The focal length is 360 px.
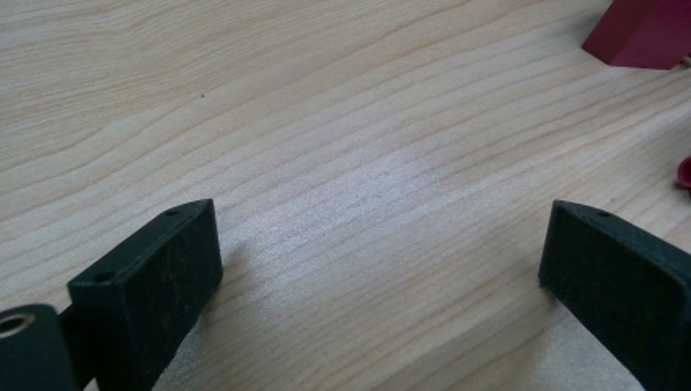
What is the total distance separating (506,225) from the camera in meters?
0.105

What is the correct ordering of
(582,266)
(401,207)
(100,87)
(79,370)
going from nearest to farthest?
(79,370) → (582,266) → (401,207) → (100,87)

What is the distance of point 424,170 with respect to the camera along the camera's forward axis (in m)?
0.114

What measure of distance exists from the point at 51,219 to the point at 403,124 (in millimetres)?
114

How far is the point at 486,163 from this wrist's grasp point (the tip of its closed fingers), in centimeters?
4.0

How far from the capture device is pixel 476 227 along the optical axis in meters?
0.105

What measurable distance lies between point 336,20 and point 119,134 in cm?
9.4

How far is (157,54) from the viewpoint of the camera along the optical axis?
13.7 centimetres

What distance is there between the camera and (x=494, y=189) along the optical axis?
11.0 centimetres

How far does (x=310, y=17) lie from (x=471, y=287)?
0.402 ft

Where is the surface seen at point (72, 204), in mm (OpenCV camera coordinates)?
(-84, 3, 108)

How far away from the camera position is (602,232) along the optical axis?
6.9cm

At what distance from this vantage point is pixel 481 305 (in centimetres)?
9.4

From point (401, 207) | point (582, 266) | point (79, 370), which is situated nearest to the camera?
point (79, 370)

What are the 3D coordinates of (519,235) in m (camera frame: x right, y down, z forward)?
(0.051, 0.012, 0.104)

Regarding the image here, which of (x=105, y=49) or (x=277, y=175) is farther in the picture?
(x=105, y=49)

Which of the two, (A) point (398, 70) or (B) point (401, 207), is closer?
(B) point (401, 207)

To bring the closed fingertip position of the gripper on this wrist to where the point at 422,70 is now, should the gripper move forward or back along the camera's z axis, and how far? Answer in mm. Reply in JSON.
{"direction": "forward", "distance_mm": 20}

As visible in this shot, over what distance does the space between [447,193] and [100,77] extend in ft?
0.436

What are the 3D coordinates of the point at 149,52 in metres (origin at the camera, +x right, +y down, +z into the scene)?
(-0.077, -0.056, 0.138)

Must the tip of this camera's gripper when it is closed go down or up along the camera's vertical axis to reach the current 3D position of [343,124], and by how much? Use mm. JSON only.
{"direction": "up", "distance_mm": 32}

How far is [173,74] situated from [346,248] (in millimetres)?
94

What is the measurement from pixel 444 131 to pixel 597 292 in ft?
0.219

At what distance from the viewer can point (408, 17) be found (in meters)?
0.148

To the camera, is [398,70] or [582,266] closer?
[582,266]

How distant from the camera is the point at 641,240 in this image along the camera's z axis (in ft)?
0.216

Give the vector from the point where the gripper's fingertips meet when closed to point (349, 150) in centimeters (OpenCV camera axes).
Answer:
(-0.8, -2.2, 0.3)
